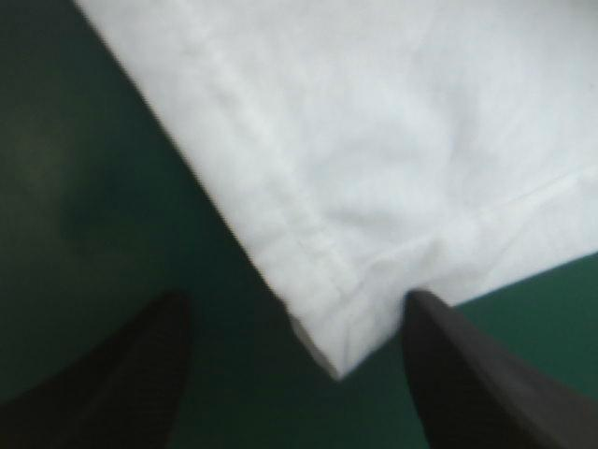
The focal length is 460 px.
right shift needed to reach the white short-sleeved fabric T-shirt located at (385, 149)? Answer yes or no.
Yes.

